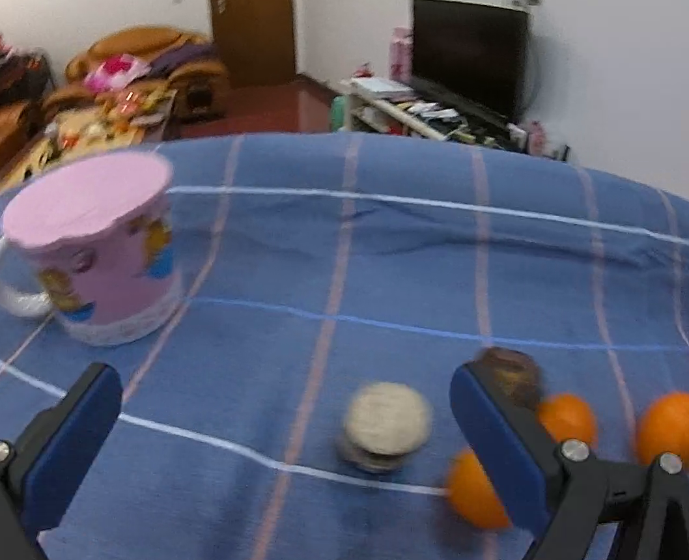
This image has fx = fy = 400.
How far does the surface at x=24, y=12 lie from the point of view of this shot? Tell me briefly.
Maybe 7.4 feet.

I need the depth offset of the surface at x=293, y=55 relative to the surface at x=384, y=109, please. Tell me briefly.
Approximately 6.6 feet.

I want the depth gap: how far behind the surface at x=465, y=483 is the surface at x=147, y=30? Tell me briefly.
Roughly 8.7 feet.

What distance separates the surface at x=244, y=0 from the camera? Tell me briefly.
Roughly 10.6 feet from the viewpoint.

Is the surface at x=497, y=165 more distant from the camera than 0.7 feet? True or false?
true

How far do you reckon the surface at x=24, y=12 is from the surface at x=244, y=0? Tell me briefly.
Looks like 7.6 feet.

